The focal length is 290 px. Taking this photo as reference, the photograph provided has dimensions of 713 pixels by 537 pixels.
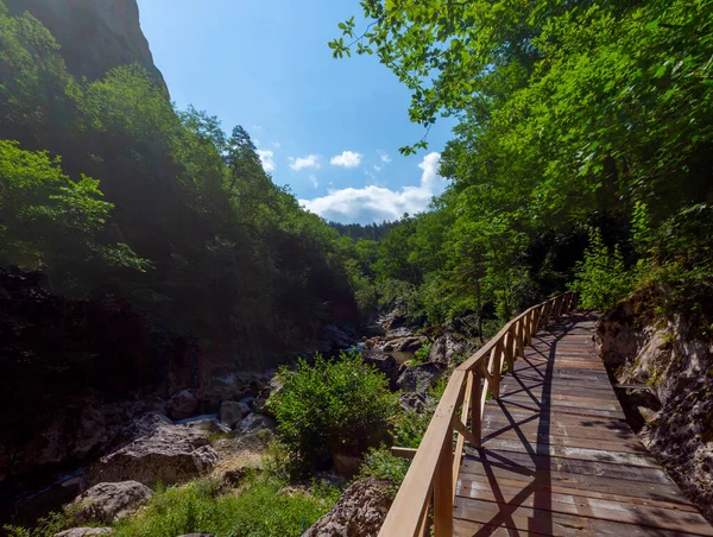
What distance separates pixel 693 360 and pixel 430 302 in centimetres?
1633

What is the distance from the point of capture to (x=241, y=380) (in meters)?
18.9

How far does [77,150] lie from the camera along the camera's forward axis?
17.9 meters

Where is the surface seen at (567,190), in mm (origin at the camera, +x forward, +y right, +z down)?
(4969, 3612, -1333)

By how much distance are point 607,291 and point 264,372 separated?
2044 centimetres

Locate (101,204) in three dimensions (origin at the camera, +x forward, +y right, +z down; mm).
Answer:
(13289, -11673, -2911)

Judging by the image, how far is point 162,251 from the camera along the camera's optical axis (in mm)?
20172

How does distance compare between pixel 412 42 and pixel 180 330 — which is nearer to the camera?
pixel 412 42

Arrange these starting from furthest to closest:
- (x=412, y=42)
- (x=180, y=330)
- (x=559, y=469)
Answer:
(x=180, y=330), (x=412, y=42), (x=559, y=469)

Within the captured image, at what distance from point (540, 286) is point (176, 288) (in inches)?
839

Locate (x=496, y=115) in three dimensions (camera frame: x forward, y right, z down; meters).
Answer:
(9.59, 4.62, -5.05)

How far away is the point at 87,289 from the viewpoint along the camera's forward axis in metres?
13.2

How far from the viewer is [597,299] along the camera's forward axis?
7688mm

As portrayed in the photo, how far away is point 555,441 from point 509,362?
223cm

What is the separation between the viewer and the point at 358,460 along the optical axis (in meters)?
7.38

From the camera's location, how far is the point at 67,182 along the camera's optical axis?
14.2 meters

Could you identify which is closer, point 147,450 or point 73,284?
point 147,450

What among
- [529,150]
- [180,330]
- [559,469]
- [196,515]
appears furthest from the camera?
[180,330]

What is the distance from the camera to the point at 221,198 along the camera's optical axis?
2347 cm

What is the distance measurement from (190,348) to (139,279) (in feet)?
17.0

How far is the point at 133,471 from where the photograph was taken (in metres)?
7.72

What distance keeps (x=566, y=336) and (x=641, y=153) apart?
4.76 meters

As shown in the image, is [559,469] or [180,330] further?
[180,330]
